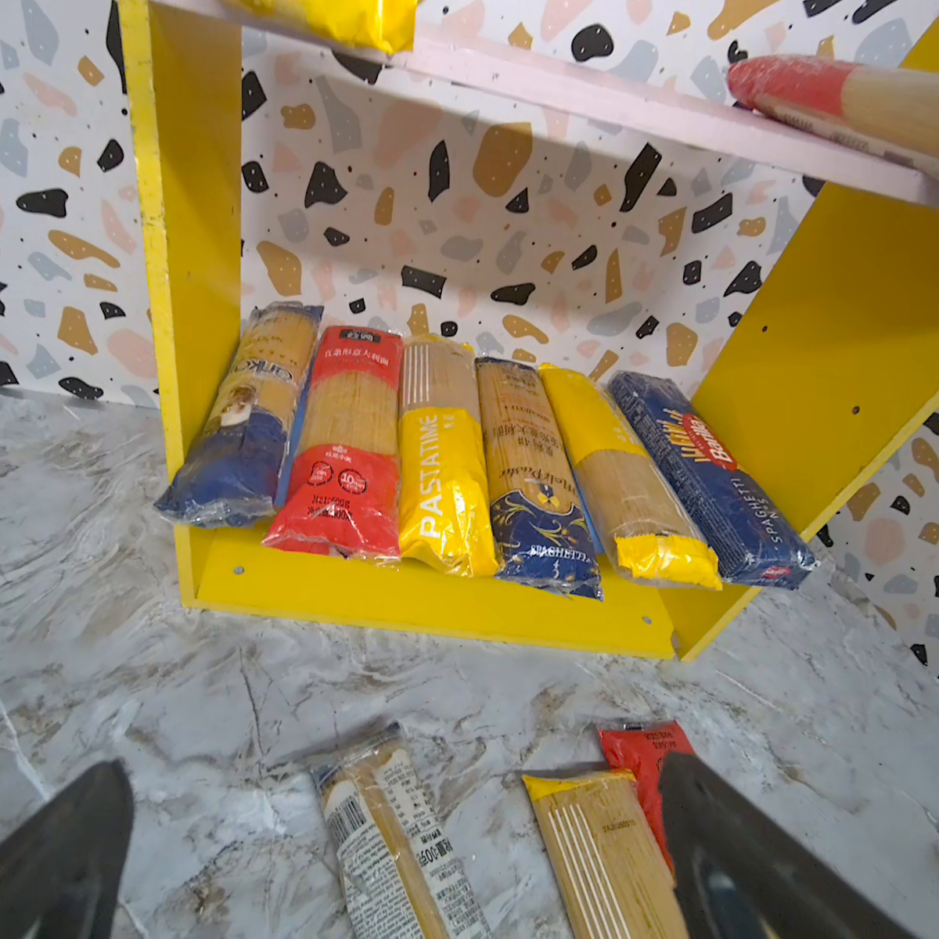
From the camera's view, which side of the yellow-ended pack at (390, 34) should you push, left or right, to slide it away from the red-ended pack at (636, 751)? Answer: right
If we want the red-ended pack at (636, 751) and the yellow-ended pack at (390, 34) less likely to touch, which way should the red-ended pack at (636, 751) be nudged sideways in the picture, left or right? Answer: right
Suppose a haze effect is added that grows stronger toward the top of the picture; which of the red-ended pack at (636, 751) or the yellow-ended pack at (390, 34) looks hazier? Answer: the yellow-ended pack
